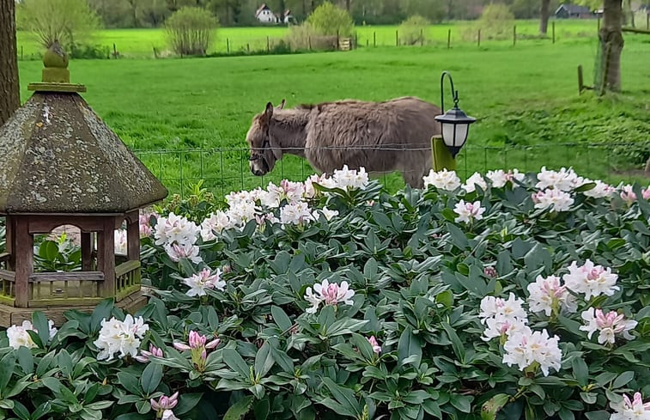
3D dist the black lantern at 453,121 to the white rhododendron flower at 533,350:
2.14 m.
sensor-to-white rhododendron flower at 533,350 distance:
2.82 m.
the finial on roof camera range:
3.02 m.
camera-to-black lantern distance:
4.83 m.
